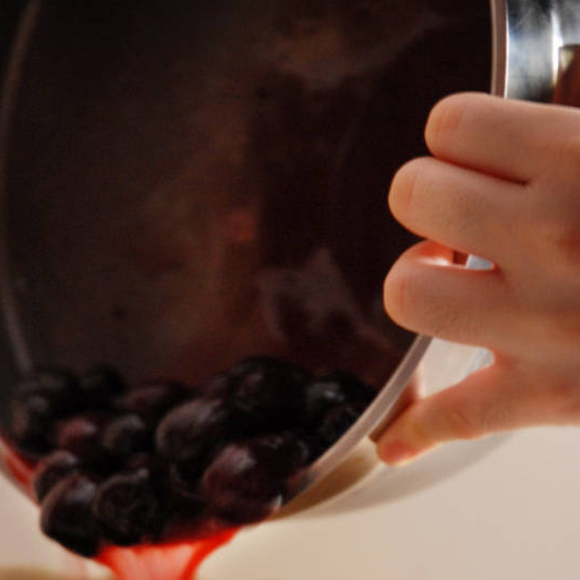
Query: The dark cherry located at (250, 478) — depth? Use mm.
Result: 406 mm
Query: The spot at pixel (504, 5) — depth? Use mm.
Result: 364 mm
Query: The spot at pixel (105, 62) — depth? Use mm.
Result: 482 mm
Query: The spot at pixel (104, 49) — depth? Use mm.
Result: 482 mm
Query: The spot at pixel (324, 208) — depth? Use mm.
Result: 471 mm
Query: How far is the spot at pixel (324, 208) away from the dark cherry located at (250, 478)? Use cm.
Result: 9.3 cm
